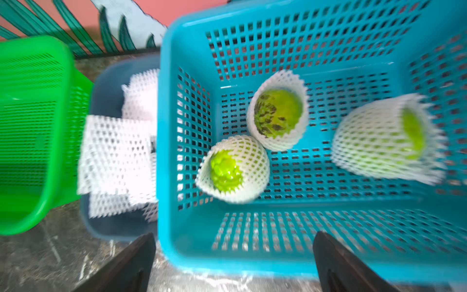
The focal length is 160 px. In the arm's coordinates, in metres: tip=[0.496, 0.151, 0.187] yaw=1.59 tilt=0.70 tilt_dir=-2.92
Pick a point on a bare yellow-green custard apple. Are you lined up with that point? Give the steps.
Bare yellow-green custard apple: pixel (278, 106)
Where the gripper would land if lowered straight down: (248, 212)
Offset right in the picture ~ 0.041 m
Offset up in the picture ~ 0.118 m
Picture right, in the arm's axes = (cos(yaw), sin(yaw)) = (cos(1.59), sin(1.59)) = (-0.019, 1.000)
Picture up, in the arm's axes = (-sin(yaw), cos(yaw)) = (-1.000, -0.019)
Move = offset right * picture right + offset up * picture up = 0.041 * (-0.019, 1.000) + 0.118 * (-1.000, -0.019) = (-0.119, 0.039) m
Goal = tip + move = (0.496, 0.151) + (-0.119, 0.039) = (0.377, 0.190) m
Distance to move = sqrt((-0.119)**2 + 0.039**2) = 0.125 m
Lined up (within 0.02 m)? 0.125 >= 0.02, so no
